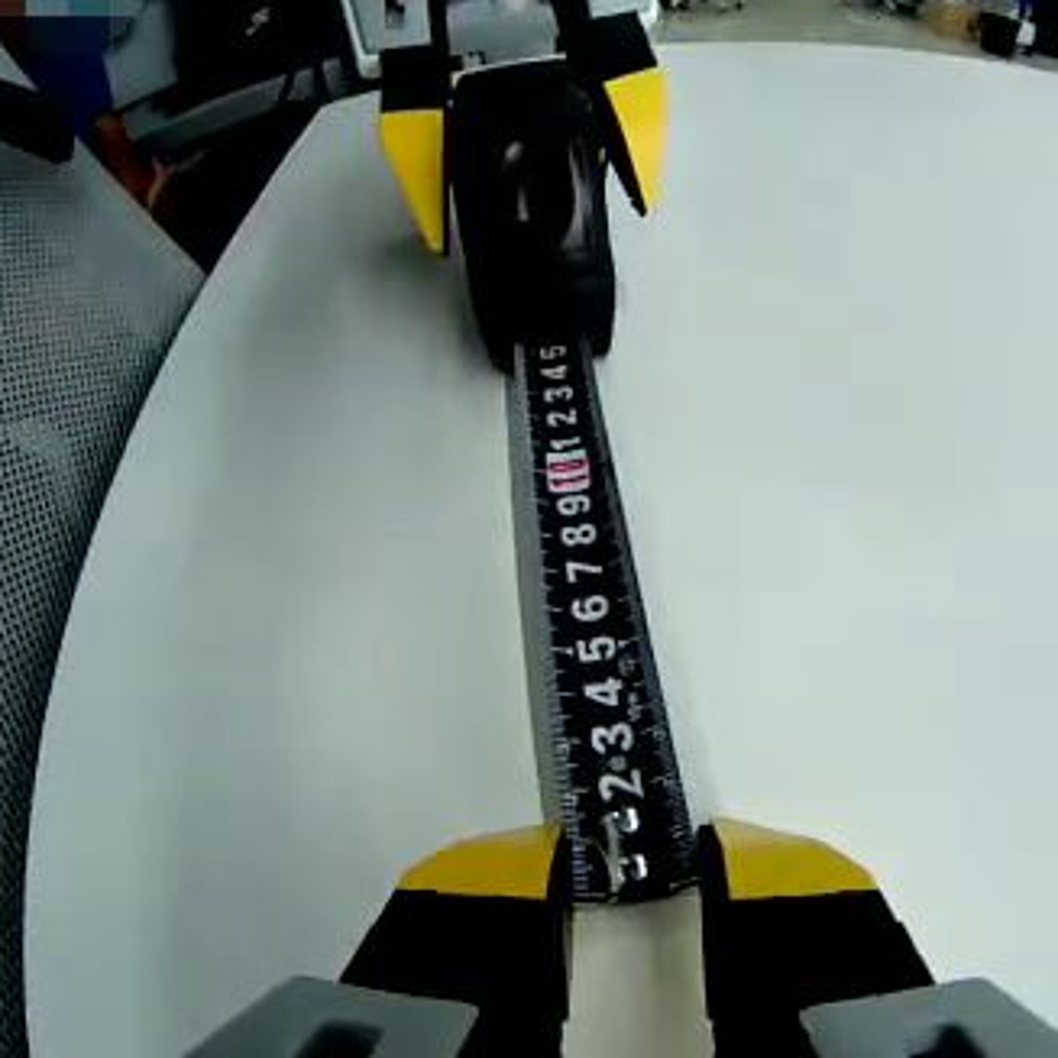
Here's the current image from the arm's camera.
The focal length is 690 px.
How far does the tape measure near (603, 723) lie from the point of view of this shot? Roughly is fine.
Approximately 13 centimeters.
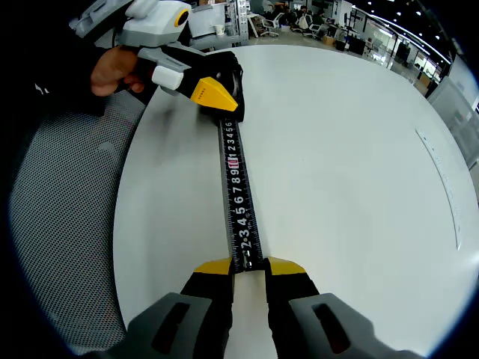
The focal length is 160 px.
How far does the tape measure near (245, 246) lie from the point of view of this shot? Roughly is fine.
Approximately 11 centimeters.
